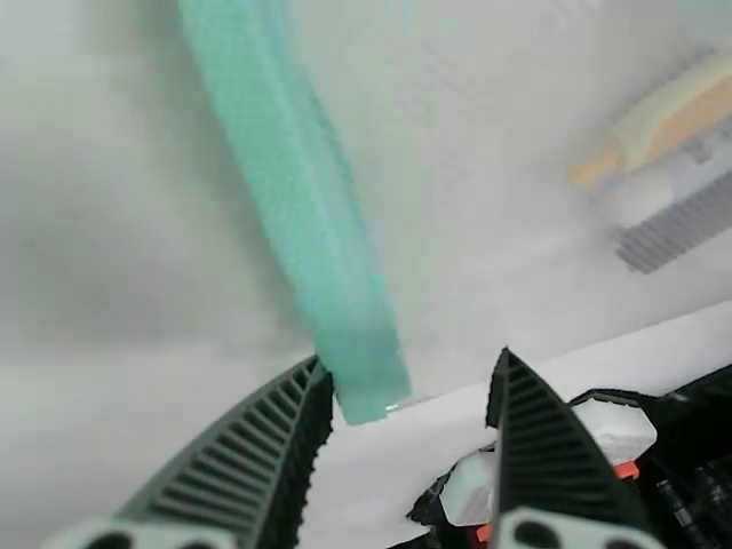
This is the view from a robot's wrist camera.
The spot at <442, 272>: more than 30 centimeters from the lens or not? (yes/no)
no
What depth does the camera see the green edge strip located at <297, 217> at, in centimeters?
approx. 10.6 centimeters
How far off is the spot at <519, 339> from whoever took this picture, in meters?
approx. 0.186 meters
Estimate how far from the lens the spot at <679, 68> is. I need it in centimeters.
approx. 12.1 centimeters
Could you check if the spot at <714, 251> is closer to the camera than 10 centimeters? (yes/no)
no
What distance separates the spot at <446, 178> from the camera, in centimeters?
approx. 12.4 centimeters
